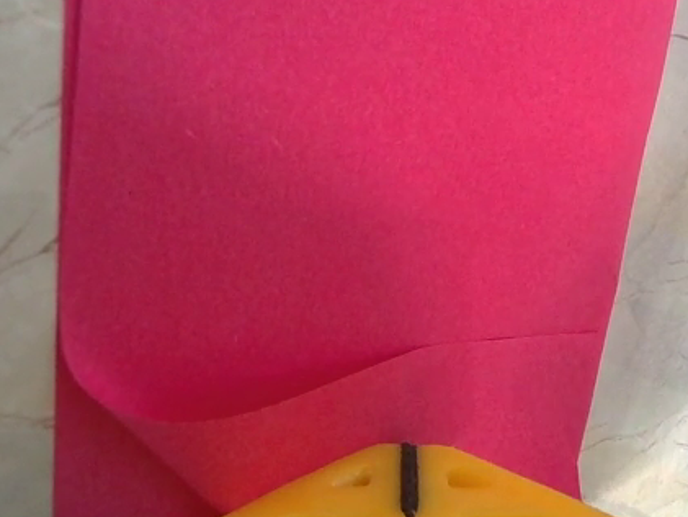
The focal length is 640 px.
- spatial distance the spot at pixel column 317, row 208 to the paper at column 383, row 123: 0.013 m
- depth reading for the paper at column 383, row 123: 0.076 m
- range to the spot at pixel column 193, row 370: 0.069 m
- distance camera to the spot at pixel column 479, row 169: 0.088 m
